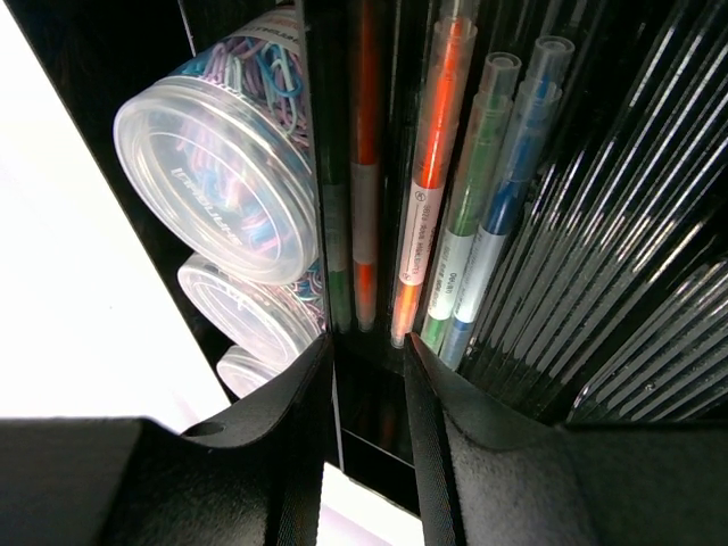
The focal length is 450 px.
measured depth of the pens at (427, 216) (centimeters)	14.1
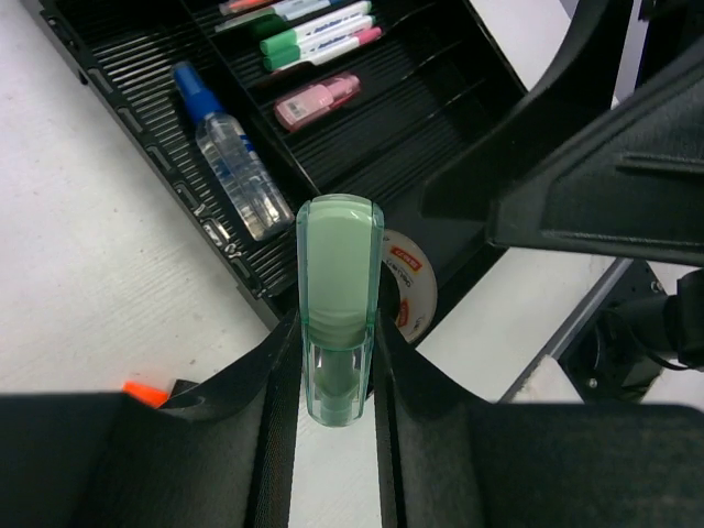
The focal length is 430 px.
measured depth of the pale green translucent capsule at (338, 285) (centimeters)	13.2
